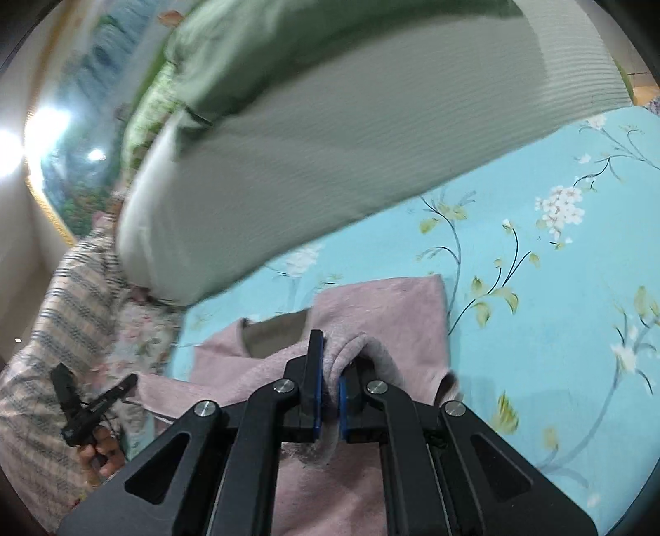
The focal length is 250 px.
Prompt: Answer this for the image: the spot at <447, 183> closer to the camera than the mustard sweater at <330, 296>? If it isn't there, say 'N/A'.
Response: N/A

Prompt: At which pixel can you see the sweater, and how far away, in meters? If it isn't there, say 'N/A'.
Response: <391, 313>, 0.252 m

